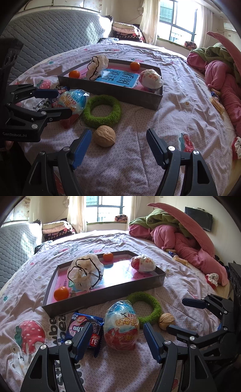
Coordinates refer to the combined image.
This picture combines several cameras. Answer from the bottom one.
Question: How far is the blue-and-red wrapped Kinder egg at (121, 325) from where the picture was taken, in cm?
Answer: 11.2

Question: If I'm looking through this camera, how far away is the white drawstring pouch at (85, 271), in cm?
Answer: 19.7

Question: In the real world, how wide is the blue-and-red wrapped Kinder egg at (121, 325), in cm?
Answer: 4.7

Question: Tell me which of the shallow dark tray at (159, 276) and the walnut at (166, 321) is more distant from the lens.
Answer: shallow dark tray

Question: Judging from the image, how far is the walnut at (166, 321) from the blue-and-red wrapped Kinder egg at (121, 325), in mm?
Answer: 85

